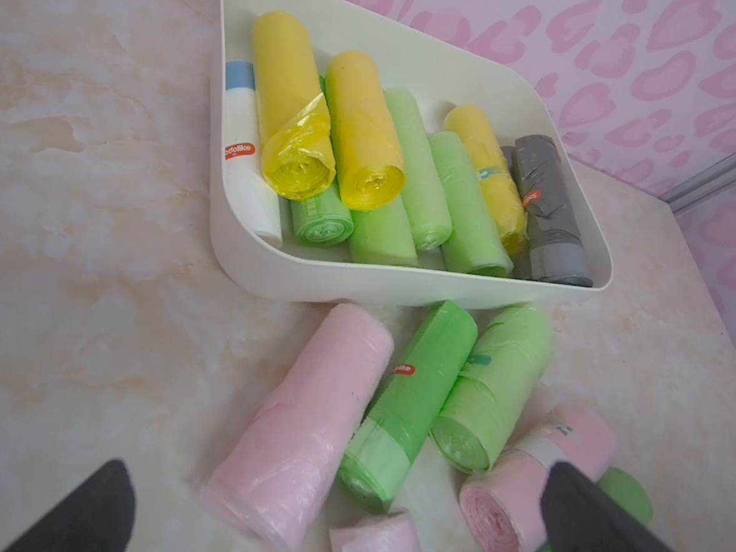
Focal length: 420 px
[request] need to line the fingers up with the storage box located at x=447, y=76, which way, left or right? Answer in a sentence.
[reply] To grasp the storage box located at x=447, y=76, the jaws have to slide right.
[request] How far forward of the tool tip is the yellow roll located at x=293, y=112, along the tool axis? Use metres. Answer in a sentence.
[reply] Only counting the approach direction, the yellow roll located at x=293, y=112 is forward of the fingertip plane by 0.227 m.
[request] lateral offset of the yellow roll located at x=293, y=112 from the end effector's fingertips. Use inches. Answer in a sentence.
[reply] The lateral offset of the yellow roll located at x=293, y=112 from the gripper fingertips is 1.1 in to the left.
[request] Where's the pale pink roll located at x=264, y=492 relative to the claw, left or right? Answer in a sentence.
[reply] To grasp the pale pink roll located at x=264, y=492, the jaws have to slide left.
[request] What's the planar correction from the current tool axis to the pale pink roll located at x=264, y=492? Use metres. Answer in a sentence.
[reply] The gripper should go 0.036 m to the left and 0.106 m down.
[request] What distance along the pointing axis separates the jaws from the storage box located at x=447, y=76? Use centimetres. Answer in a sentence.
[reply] In the gripper's forward direction, the gap from the tips to the storage box located at x=447, y=76 measures 42.6 cm.
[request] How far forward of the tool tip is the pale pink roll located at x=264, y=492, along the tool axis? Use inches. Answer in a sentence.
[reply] The approach depth from the fingertips to the pale pink roll located at x=264, y=492 is about 2.8 in.
